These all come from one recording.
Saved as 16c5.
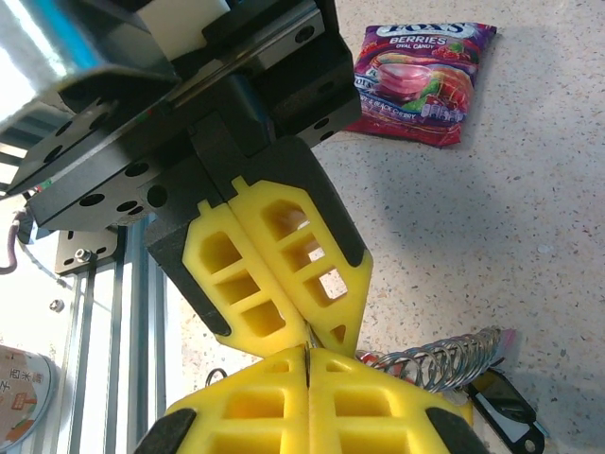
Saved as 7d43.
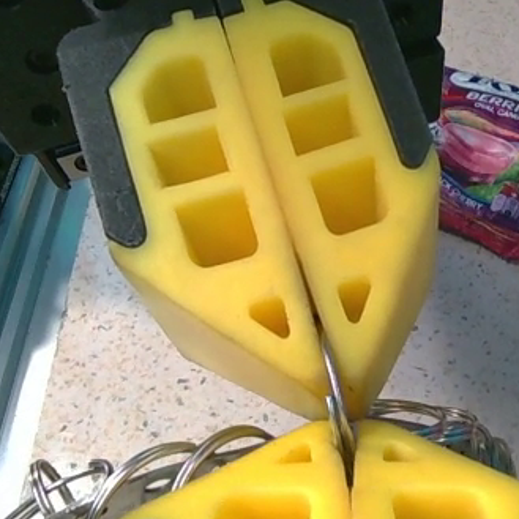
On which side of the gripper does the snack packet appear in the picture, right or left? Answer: right
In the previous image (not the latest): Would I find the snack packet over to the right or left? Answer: right
